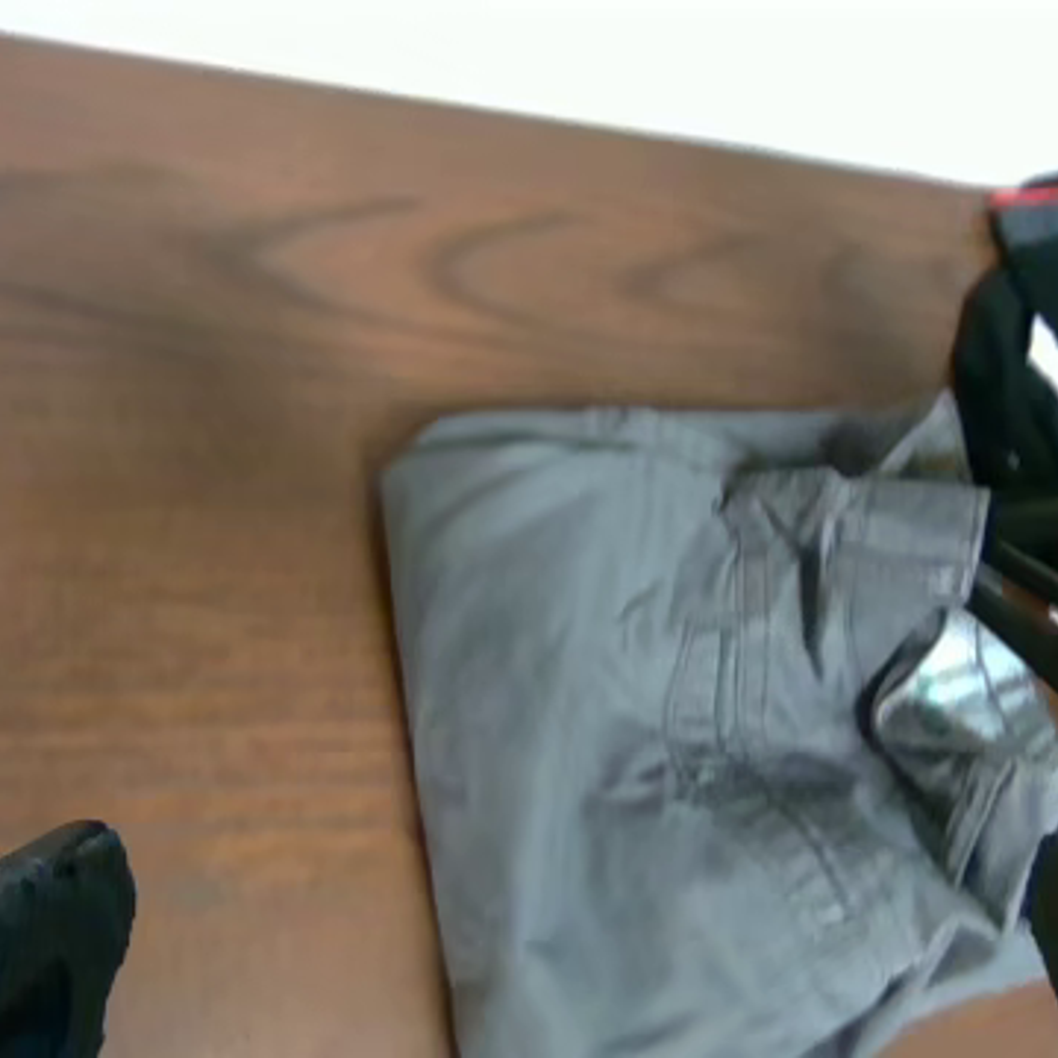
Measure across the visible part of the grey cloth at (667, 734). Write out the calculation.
Physical span ~ 24.1 cm
Edges: (415, 763), (1034, 694)
Span in pixels = sqrt((1034 - 415)**2 + (763 - 694)**2) = 623 px
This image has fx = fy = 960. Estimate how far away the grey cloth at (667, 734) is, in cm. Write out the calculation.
Distance = focal length * physical span / span in pixels = 960 * 24.1 / 623 = 37.1 cm
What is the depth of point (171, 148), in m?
0.40
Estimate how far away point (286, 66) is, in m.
0.44
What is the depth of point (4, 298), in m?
0.35
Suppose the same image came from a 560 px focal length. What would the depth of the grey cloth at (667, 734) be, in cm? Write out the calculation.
Distance = focal length * physical span / span in pixels = 560 * 24.1 / 623 = 21.7 cm
